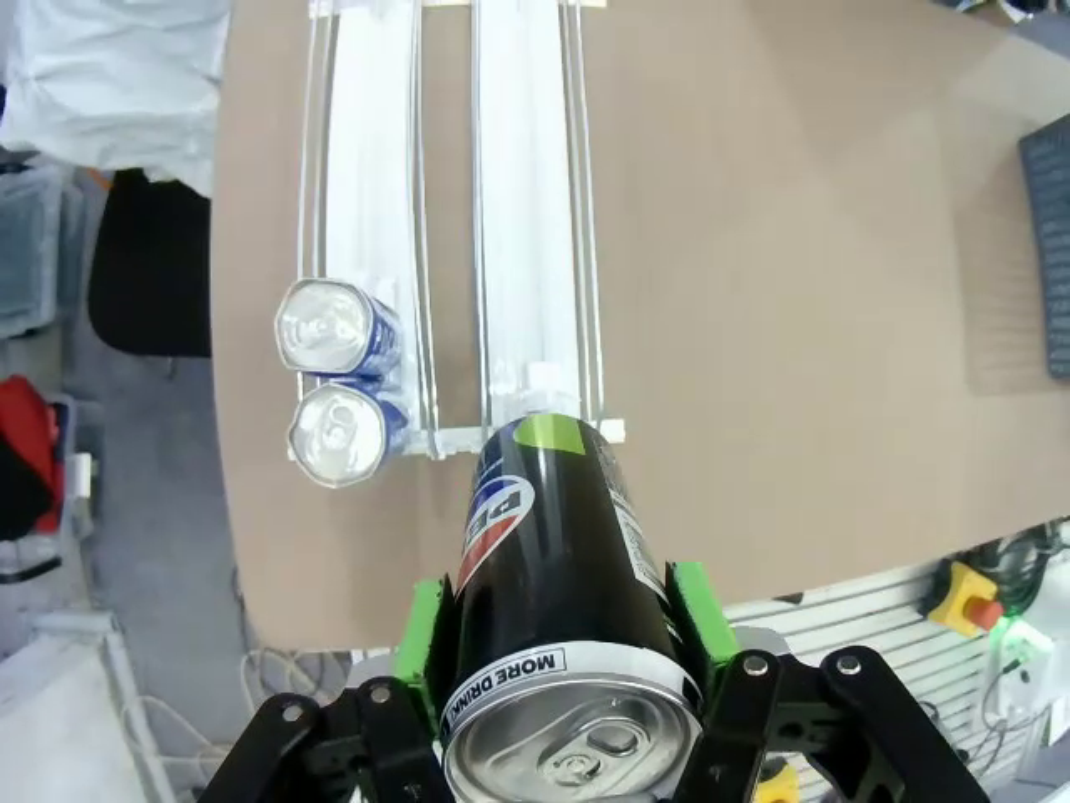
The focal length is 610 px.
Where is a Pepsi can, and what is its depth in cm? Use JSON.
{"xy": [346, 430], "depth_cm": 29.6}
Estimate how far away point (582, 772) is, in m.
0.109
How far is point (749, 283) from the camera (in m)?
0.456
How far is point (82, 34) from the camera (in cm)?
57.2
